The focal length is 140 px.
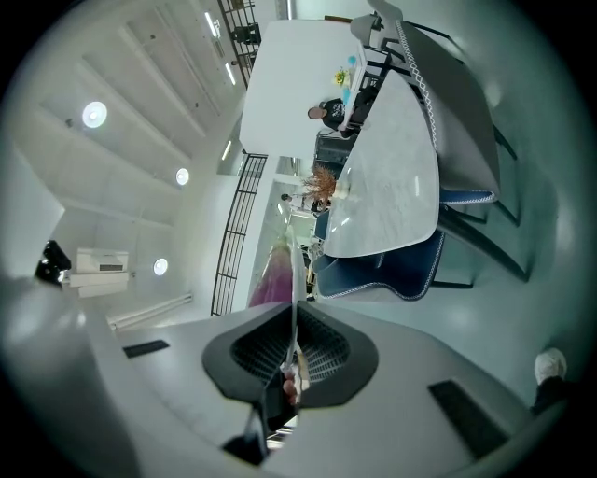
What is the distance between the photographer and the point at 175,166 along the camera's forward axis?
423.8 cm

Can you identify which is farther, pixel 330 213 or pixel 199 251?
pixel 199 251

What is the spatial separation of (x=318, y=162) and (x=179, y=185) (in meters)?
5.563

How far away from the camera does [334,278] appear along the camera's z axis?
674 millimetres

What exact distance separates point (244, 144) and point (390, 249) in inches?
227.85

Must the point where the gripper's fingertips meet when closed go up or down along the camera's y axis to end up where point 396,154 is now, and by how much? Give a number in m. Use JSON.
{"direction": "up", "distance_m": 0.273}

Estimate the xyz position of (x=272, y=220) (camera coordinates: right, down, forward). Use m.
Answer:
(-0.989, -0.639, 5.694)

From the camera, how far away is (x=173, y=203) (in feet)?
15.048

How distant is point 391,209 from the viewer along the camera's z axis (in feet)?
1.037

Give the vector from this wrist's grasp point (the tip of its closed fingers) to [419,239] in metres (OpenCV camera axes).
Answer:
(0.224, -0.048, 0.099)

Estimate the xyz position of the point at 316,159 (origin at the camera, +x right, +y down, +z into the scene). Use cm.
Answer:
(56.9, -224.3, 378.5)

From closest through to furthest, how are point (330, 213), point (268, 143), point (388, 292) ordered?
point (388, 292), point (330, 213), point (268, 143)

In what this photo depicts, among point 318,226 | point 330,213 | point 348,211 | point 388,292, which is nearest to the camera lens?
point 388,292

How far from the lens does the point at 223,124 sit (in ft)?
16.503

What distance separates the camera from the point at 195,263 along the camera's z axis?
473.2 cm

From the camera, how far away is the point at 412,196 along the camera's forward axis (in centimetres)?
23.6

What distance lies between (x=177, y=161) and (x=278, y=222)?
5060 millimetres

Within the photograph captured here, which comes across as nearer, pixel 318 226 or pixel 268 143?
pixel 318 226

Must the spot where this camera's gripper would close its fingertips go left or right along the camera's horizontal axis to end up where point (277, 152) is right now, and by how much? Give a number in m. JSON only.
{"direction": "left", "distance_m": 0.710}

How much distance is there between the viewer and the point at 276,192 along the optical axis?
212.28 inches

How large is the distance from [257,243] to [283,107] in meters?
4.072

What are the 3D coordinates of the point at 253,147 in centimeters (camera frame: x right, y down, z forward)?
(-161.8, -330.5, 459.9)

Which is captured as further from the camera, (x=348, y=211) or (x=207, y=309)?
(x=207, y=309)

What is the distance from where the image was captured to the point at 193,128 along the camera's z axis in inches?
169.49

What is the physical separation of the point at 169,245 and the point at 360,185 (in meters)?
6.769

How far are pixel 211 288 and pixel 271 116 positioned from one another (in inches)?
236.76

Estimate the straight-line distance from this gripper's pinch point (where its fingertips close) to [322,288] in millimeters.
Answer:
539
